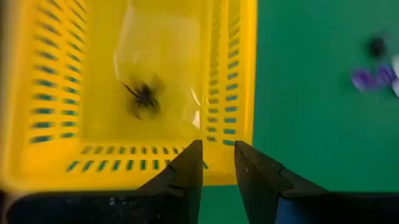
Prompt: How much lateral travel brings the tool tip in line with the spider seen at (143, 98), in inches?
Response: 2.1 in left

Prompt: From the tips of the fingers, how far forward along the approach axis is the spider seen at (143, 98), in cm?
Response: around 4.6 cm

